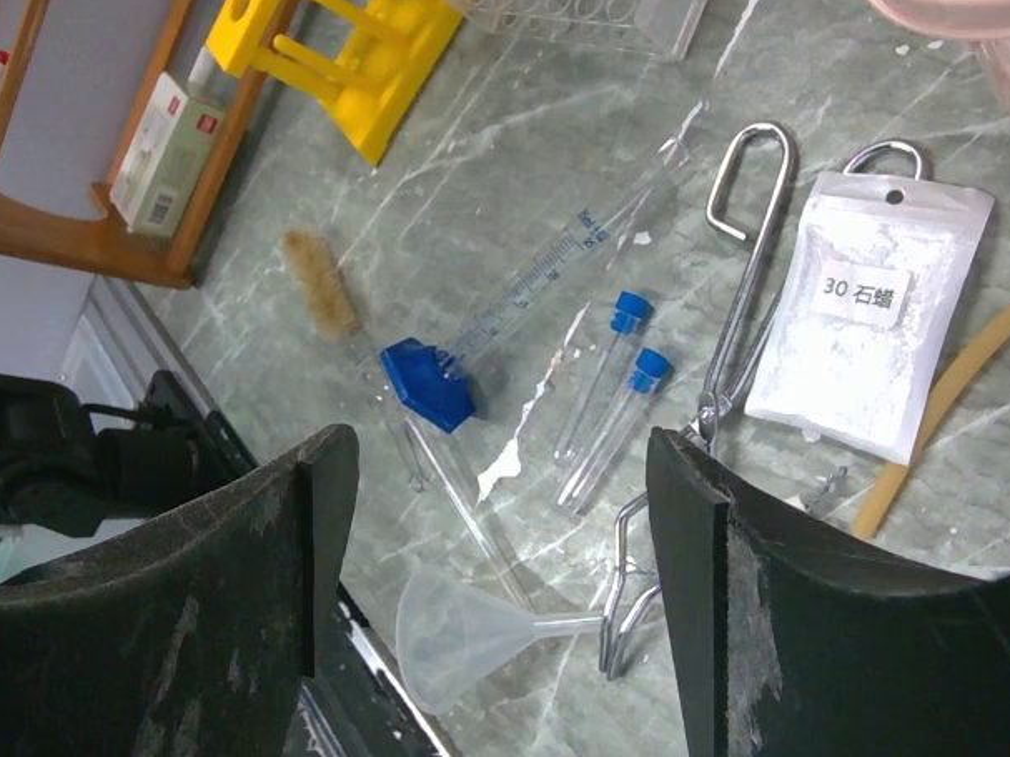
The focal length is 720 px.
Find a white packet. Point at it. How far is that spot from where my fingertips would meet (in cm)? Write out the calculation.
Where the fingertips would meet: pixel (500, 445), depth ≈ 14.9 cm
White packet: pixel (891, 228), depth ≈ 25.0 cm
Forward = object depth - fingertip depth = 25.0 - 14.9 = 10.1 cm
Right of the fingertips ≈ 13.2 cm
Down from the fingertips ≈ -6.2 cm
Total distance = √(forward² + right² + down²) = √(10.1² + 13.2² + (-6.2)²) = 17.7 cm
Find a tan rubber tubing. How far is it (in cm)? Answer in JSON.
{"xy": [984, 345], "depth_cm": 23.3}
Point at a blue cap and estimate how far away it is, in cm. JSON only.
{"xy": [631, 308], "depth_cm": 31.2}
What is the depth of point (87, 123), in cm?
63.2
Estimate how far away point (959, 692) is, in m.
0.047
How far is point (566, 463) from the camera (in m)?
0.328
